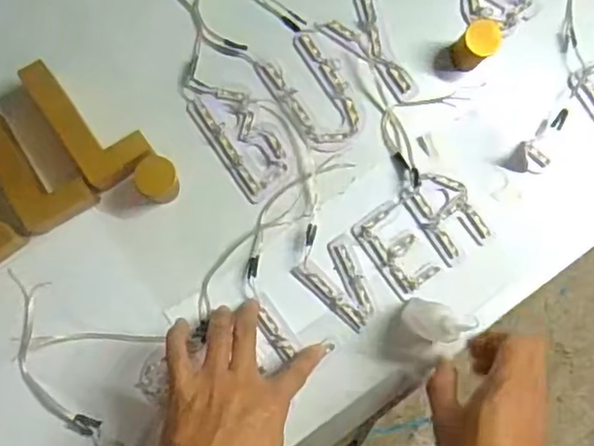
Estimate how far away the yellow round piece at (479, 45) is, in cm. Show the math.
Endpoints: (496, 22), (455, 69)
Physical size ≈ 5.7 cm
Size in the image = √((496 - 455)² + (69 - 22)²) = 62 px
Focal length ≈ 610 px
Depth = focal length × physical size / size in the image = 610 × 5.7 / 62 = 56.1 cm
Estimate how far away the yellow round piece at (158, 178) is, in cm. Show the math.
Endpoints: (155, 154), (155, 203)
Physical size ≈ 4.1 cm
Size in the image = 203 - 154 = 49 px
Depth = focal length × physical size / size in the image = 610 × 4.1 / 49 = 51.0 cm
